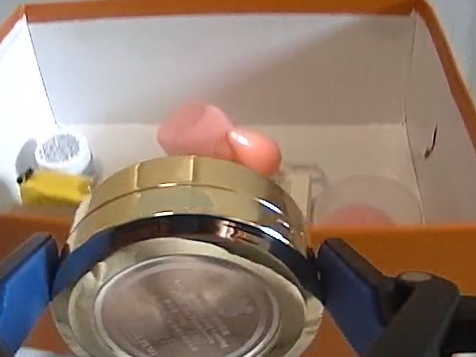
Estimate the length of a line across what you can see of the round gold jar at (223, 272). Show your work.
Physical span ≈ 5.6 cm
Edges: (60, 272), (313, 272)
Span in the image = 313 - 60 = 253 px
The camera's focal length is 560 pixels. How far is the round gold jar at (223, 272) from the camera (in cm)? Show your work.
Distance from the camera = focal length * physical span / span in the image = 560 * 5.6 / 253 = 12.4 cm
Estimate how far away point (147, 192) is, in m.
0.125
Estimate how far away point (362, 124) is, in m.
0.429
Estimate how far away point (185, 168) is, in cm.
13.0
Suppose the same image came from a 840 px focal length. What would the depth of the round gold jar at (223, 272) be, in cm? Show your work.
Distance from the camera = focal length * physical span / span in the image = 840 * 5.6 / 253 = 18.6 cm
